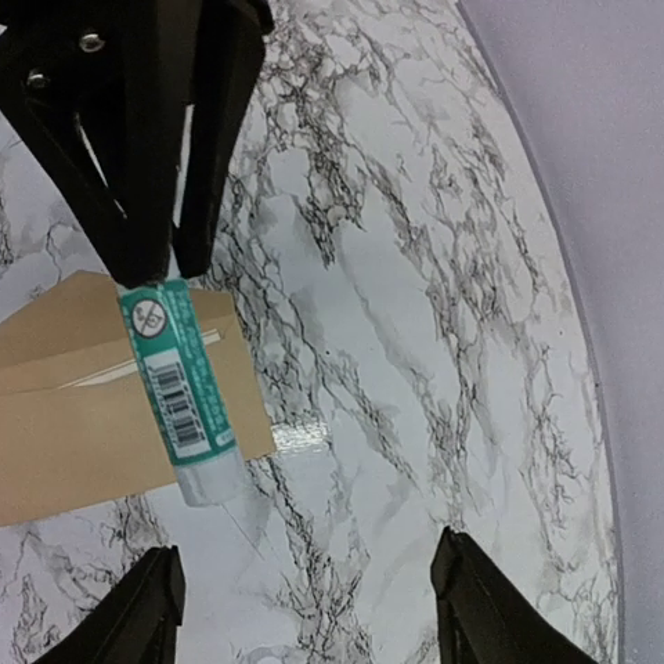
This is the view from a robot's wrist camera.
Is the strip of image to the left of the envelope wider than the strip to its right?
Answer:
no
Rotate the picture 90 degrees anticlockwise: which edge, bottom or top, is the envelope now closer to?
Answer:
bottom
